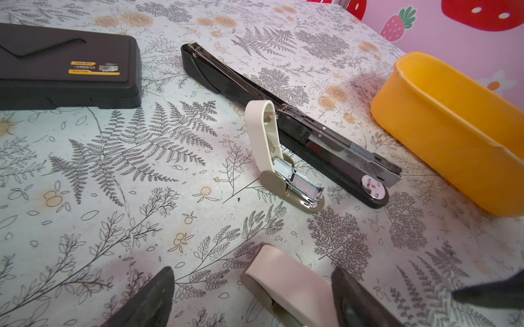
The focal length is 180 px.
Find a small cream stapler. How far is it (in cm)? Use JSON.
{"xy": [286, 182], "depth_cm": 16.7}
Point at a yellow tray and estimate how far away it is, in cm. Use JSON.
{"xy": [459, 126], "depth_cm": 20.7}
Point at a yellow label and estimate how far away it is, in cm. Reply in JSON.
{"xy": [80, 72], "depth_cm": 16.6}
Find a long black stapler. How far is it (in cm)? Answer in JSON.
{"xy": [355, 161], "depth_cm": 18.8}
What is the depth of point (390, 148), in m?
0.260
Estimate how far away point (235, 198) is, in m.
0.167
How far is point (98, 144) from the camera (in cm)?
16.3
